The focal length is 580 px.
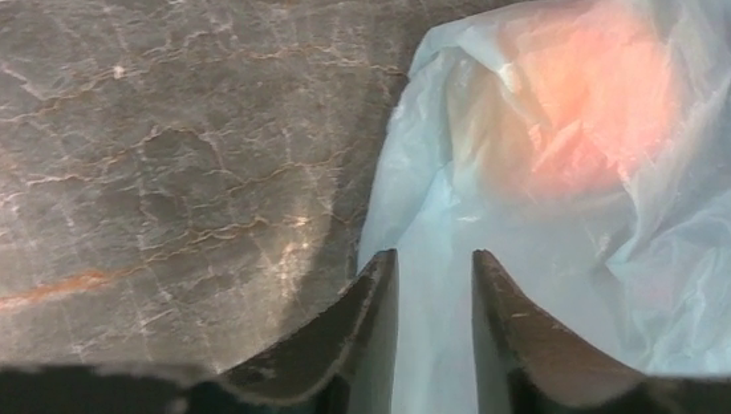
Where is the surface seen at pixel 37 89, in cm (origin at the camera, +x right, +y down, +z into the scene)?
(-9.4, -3.4, 17.9)

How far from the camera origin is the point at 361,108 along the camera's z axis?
22.0 cm

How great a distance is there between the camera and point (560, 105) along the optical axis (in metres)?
0.177

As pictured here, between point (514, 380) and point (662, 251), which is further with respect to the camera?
point (662, 251)

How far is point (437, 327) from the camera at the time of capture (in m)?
0.209

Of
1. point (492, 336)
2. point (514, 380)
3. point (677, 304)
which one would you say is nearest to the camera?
point (514, 380)

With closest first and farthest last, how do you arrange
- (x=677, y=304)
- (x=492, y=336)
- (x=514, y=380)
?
(x=514, y=380) < (x=492, y=336) < (x=677, y=304)

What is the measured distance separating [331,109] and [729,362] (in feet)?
0.515

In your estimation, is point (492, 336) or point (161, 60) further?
point (161, 60)

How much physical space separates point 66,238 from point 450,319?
0.415 ft

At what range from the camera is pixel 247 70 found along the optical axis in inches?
7.97

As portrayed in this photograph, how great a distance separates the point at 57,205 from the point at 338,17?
0.364ft

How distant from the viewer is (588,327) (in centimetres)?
19.0

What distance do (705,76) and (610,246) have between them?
7.0cm

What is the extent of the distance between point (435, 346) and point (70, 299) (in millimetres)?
118

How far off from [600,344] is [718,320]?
38 mm

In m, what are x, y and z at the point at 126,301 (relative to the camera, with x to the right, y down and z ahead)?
(-0.074, 0.030, 0.193)

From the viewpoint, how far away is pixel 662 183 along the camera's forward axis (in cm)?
18.5

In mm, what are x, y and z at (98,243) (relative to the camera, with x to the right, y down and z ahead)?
(-81, 11, 188)

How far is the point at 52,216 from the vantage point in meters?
0.183

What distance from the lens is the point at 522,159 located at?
0.187 m

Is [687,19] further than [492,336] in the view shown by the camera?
Yes

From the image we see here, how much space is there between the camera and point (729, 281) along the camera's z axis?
168mm
